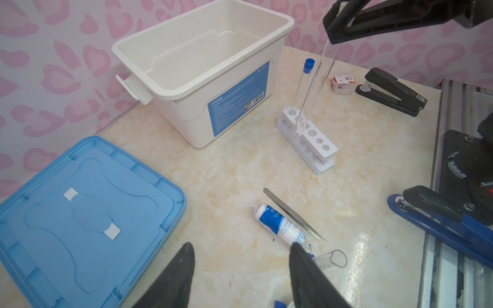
A person faces the camera. To push the blue lid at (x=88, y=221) toward the blue-labelled white bottle at (x=271, y=218), which way should they slide it, their left or right?
[A] right
[B] left
Answer:
[B] left
Suppose a tracker confused the two and placed the blue-labelled white bottle at (x=271, y=218) at the blue lid's location. In the image, is its error toward the right or left?
[A] left
[B] right
Answer:
[A] left
